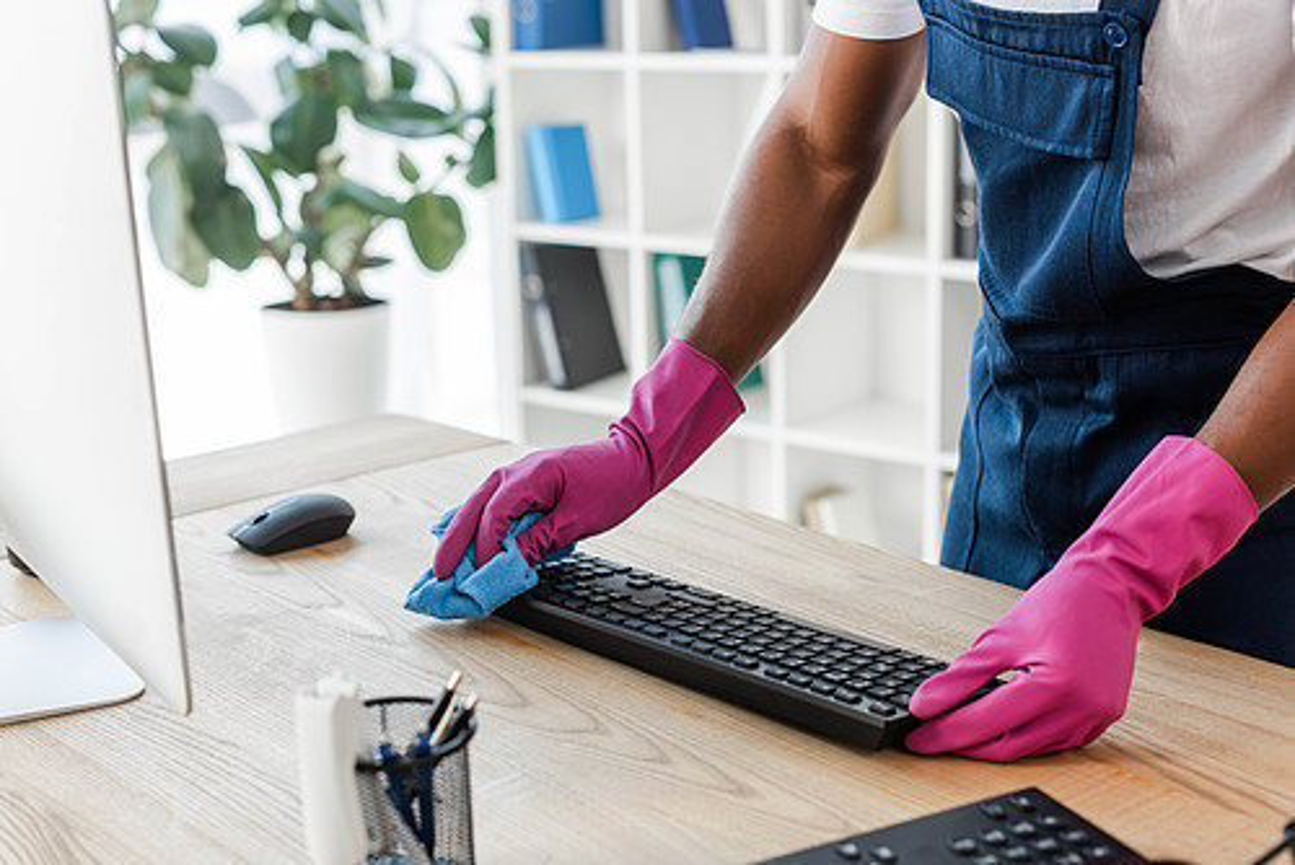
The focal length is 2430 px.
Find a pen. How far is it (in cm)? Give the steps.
Position in the image: (426, 760)
Endpoints: (428, 853), (454, 672)
Span in pixels = √((454 − 428)² + (853 − 672)²) = 183 px
Actual span ≈ 11.6 cm
Depth = focal length × actual span / span in pixels = 2430 × 11.6 / 183 = 154.0 cm
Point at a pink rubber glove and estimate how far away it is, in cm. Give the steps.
Position in the image: (1089, 615)
Endpoints: (959, 752), (1228, 464)
Span in pixels = √((1228 − 959)² + (752 − 464)²) = 394 px
Actual span ≈ 28.3 cm
Depth = focal length × actual span / span in pixels = 2430 × 28.3 / 394 = 174.5 cm
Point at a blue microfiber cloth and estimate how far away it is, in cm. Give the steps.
Position in the image: (483, 578)
Endpoints: (405, 607), (573, 545)
Span in pixels = √((573 − 405)² + (607 − 545)²) = 179 px
Actual span ≈ 14.4 cm
Depth = focal length × actual span / span in pixels = 2430 × 14.4 / 179 = 195.5 cm
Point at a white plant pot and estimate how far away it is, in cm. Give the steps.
Position in the image: (327, 363)
Endpoints: (273, 394), (389, 317)
Span in pixels = √((389 − 273)² + (394 − 317)²) = 139 px
Actual span ≈ 25.8 cm
Depth = focal length × actual span / span in pixels = 2430 × 25.8 / 139 = 451.0 cm
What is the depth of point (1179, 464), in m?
1.828
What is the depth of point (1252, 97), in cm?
199.4
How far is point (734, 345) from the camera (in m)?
2.260
